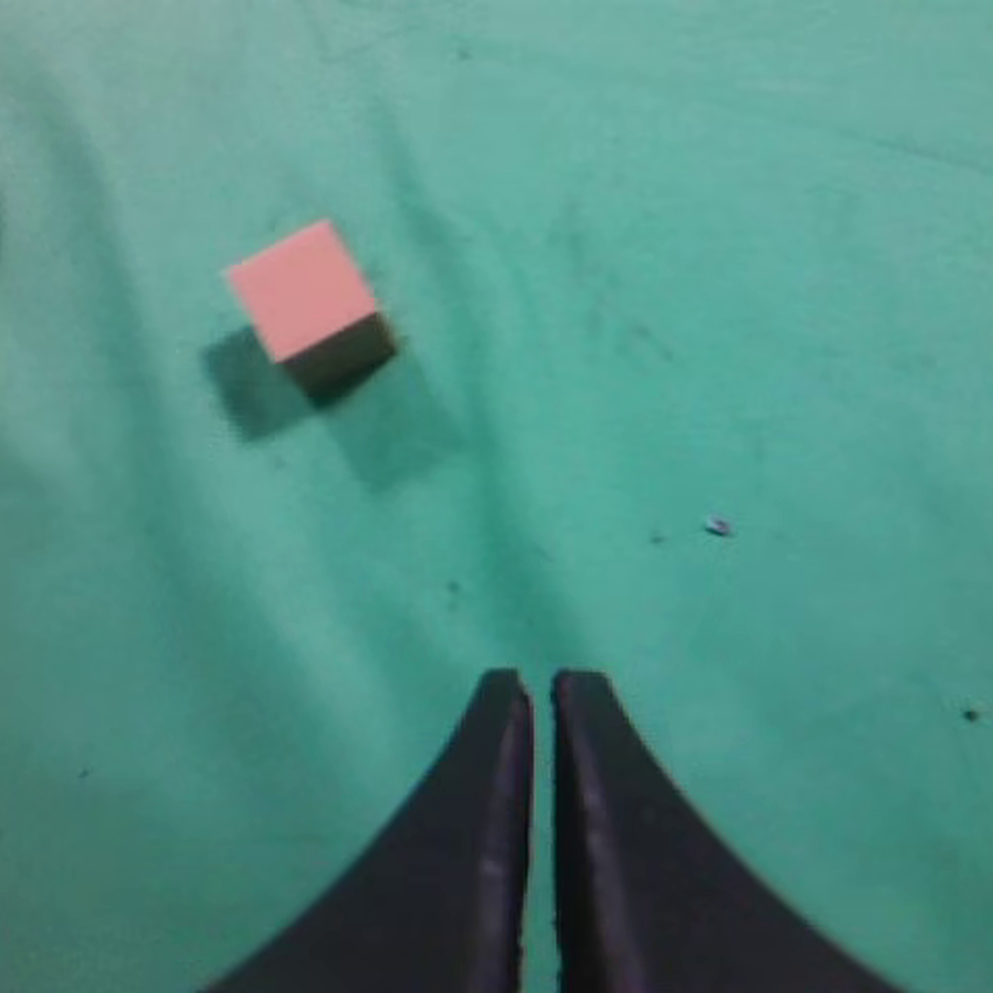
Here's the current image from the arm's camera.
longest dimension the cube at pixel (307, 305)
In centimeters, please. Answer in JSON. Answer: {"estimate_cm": 4.5}
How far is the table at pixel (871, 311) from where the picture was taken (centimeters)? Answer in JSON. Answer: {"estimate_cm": 29.5}
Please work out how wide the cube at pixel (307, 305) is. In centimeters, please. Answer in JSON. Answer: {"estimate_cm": 3.2}
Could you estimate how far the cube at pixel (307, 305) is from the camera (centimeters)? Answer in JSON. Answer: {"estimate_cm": 26.8}
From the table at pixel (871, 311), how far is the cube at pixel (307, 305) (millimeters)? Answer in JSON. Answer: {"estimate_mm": 160}
